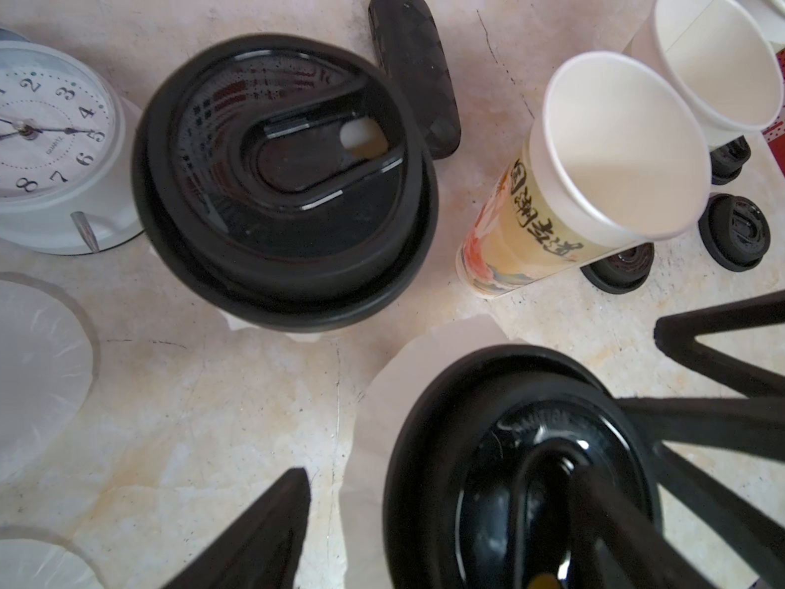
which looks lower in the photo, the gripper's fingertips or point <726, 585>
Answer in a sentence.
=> Point <726, 585> is lower in the photo.
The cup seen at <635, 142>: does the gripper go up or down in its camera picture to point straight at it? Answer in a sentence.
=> Shift up, then it points at the cup seen at <635, 142>.
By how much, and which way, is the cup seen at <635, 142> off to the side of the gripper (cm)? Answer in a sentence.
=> My estimate is 10.6 centimetres to the right.
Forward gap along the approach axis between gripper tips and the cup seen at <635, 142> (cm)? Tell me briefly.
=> Looks like 13.1 centimetres.
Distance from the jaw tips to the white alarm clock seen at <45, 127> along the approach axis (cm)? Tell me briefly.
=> Still 16.4 centimetres.
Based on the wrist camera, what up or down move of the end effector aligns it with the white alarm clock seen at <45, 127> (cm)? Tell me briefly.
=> Just 8.1 centimetres up.
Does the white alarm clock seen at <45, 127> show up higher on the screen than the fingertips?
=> Yes.
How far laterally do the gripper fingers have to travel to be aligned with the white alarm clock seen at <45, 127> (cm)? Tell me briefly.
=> 23.9 centimetres to the left, approximately.
